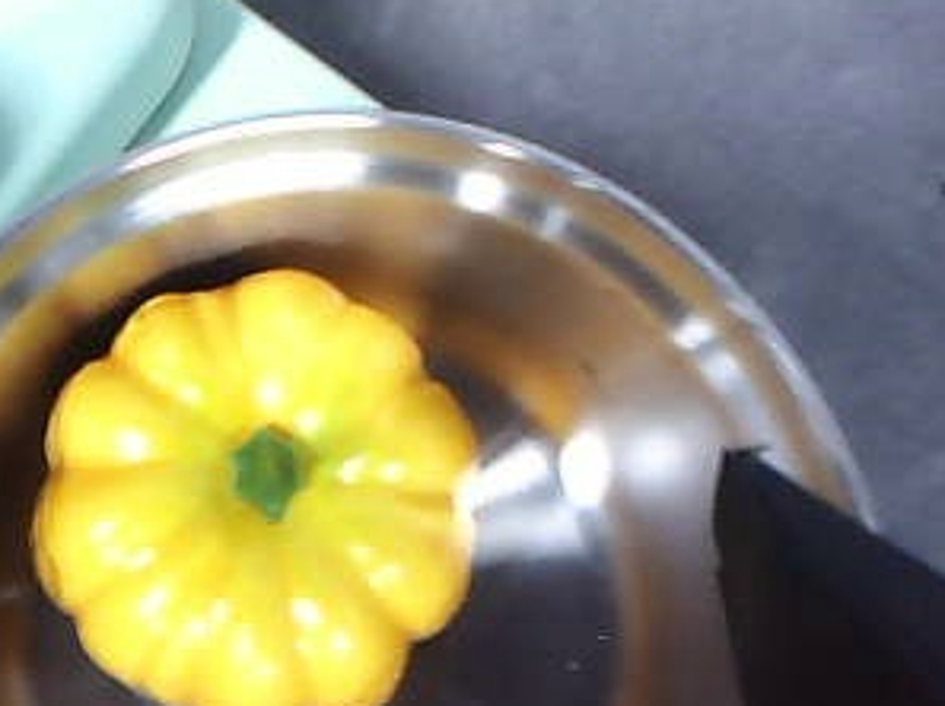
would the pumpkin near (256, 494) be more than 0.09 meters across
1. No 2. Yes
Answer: 1
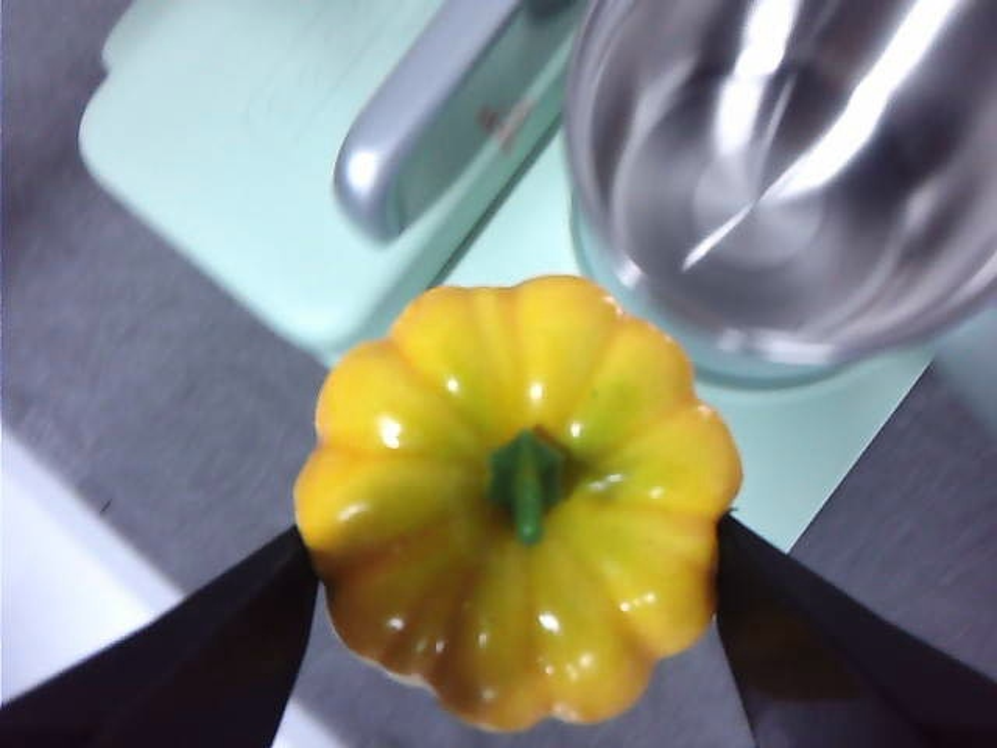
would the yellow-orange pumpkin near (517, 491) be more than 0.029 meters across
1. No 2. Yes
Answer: 2
